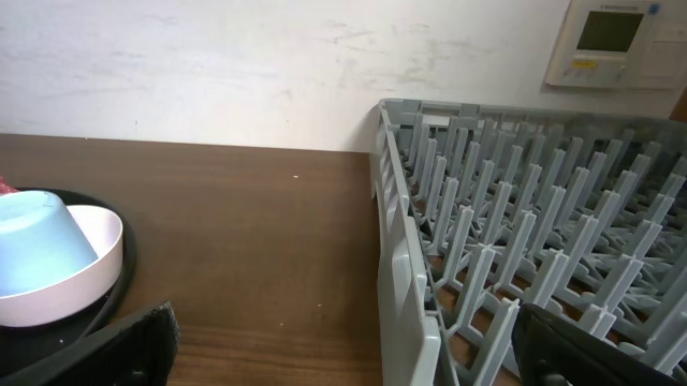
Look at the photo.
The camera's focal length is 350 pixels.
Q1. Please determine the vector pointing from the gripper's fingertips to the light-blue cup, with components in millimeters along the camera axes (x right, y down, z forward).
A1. (-225, 10, 170)

